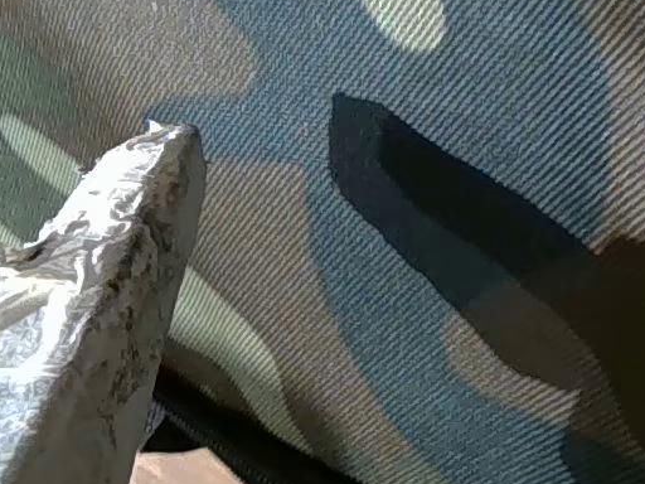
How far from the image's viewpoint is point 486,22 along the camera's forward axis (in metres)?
0.124

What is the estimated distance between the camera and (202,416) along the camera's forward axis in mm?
219

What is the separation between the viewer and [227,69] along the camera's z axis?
0.548 feet

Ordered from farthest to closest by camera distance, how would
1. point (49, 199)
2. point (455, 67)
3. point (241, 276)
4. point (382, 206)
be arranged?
point (49, 199) > point (241, 276) > point (382, 206) > point (455, 67)

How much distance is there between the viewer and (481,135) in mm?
132

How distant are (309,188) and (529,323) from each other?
0.169 feet

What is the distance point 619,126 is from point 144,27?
0.108 meters

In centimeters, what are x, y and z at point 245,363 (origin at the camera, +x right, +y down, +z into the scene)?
(-1.7, 2.9, 19.8)

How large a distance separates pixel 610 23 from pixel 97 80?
128 millimetres

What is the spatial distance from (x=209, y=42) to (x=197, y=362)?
0.273ft

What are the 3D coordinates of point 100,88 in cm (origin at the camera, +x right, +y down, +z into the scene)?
(-5.1, -3.6, 19.9)

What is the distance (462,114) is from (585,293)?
0.118 ft

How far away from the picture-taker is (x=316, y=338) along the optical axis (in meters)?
0.177

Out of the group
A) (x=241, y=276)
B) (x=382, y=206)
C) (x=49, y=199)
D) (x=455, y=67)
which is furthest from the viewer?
(x=49, y=199)

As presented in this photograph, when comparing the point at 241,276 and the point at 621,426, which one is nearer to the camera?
the point at 621,426

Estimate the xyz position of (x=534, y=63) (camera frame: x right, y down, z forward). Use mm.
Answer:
(33, -27, 121)

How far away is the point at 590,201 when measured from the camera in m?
0.123

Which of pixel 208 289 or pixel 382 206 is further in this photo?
pixel 208 289

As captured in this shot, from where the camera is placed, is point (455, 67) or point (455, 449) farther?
point (455, 449)

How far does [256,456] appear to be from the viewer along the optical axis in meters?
0.209

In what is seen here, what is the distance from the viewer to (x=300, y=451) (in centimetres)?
19.8

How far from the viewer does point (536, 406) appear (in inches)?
5.66

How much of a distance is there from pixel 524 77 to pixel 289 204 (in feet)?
0.203
